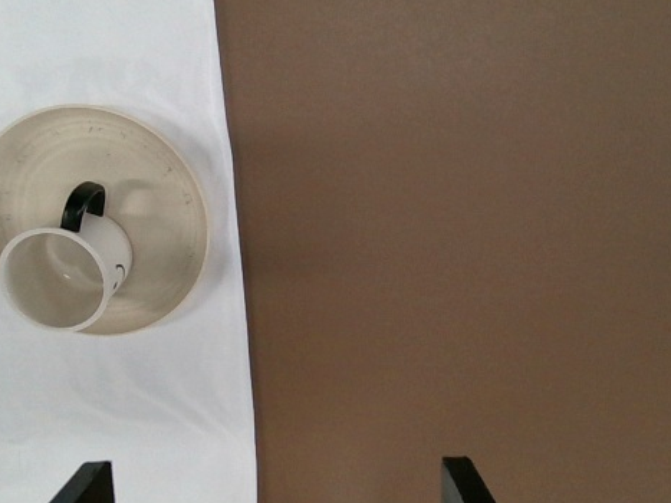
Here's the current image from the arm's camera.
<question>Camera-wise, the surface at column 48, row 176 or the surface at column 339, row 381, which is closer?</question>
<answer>the surface at column 48, row 176</answer>
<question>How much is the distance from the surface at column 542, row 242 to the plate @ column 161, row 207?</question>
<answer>roughly 0.386 meters</answer>
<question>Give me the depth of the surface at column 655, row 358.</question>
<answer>roughly 0.618 meters</answer>
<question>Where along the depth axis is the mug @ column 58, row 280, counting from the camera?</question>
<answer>roughly 0.558 meters</answer>
